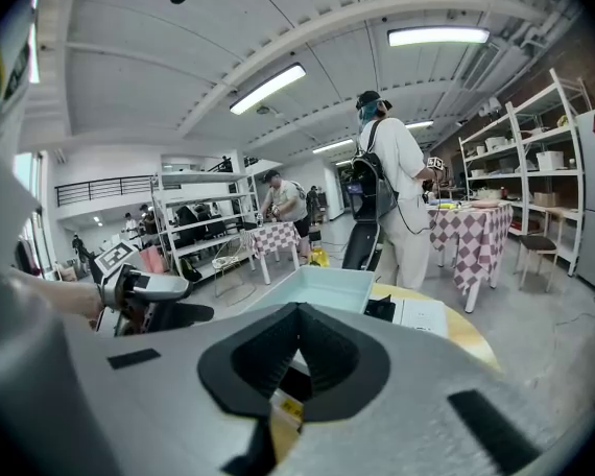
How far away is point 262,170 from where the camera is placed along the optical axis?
5652 mm

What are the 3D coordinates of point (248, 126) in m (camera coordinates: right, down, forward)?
(-1.090, -2.464, 2.952)

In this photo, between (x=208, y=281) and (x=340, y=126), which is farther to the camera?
(x=340, y=126)

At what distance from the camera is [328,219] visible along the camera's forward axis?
559.9 centimetres

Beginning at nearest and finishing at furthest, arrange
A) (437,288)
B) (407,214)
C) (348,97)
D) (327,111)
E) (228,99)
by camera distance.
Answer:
(407,214), (437,288), (228,99), (348,97), (327,111)

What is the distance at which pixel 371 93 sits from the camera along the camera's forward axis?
2.480 feet

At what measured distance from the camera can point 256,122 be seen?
9.370 ft

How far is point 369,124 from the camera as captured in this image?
80.5 centimetres

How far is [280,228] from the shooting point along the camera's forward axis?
2.128 m

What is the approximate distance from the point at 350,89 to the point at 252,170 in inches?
182.29

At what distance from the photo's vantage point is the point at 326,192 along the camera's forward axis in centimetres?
535.3

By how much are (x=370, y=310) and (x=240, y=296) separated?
6.473 ft

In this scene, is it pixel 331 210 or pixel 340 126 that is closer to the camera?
pixel 340 126

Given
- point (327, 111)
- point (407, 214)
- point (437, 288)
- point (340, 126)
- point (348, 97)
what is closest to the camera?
point (407, 214)

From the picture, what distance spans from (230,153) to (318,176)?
10.039 feet

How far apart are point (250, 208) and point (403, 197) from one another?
10.745ft

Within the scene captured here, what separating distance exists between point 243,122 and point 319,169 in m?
3.139

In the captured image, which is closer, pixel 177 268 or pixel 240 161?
pixel 177 268

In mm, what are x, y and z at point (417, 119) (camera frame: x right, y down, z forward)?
(3361, -3253, 3068)

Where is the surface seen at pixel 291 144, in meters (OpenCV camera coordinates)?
(-0.176, -2.822, 4.301)

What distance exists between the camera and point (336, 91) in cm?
211.8

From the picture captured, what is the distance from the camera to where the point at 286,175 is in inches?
227.13

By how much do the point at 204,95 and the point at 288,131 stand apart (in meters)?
2.064
